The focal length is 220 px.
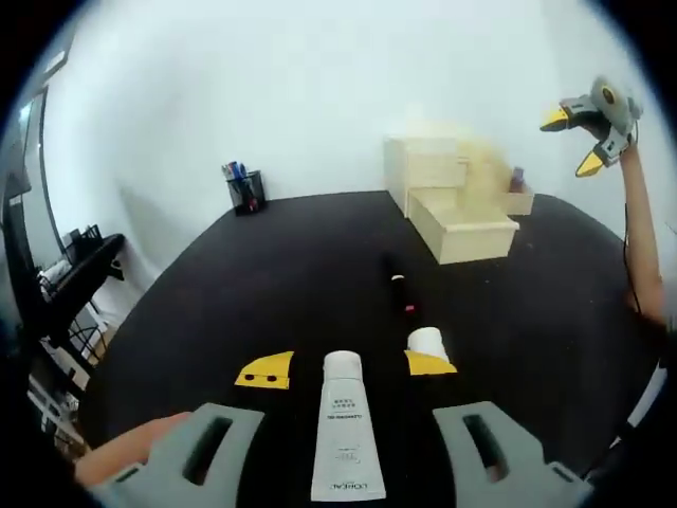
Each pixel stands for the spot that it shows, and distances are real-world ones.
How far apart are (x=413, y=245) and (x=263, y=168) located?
0.460 meters

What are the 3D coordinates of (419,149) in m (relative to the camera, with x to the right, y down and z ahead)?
(0.137, -0.188, 0.356)

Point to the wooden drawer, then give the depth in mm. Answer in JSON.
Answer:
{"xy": [464, 228], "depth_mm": 246}

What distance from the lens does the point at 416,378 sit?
0.073 metres

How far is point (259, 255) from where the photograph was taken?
337mm

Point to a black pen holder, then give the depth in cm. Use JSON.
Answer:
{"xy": [246, 191], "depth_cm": 50.5}

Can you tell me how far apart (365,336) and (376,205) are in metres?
0.351

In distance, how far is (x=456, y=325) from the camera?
18.8 cm

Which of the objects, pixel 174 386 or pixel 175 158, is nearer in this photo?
pixel 174 386

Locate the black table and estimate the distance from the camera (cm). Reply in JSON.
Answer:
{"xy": [266, 286], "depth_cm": 26.8}

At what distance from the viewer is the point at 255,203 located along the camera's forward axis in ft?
1.707

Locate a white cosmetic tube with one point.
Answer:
[344, 429]

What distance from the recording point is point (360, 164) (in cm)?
56.3

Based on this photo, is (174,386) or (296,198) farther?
(296,198)

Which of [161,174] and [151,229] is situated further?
[151,229]

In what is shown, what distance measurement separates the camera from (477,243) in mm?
261

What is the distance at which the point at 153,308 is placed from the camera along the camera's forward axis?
0.232 metres

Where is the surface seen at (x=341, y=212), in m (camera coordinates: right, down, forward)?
(-0.004, -0.089, 0.471)

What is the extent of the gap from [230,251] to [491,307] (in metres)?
0.399

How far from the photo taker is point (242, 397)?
0.062 meters

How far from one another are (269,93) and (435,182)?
0.470 metres
